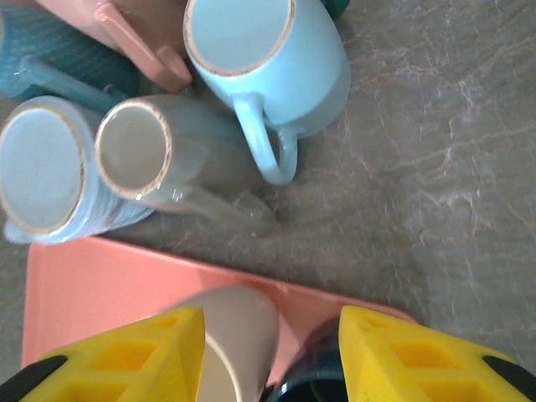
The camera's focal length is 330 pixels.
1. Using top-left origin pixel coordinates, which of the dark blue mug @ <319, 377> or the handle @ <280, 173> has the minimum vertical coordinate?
The handle.
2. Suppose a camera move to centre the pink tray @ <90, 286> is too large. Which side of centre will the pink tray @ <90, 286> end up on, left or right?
Right.
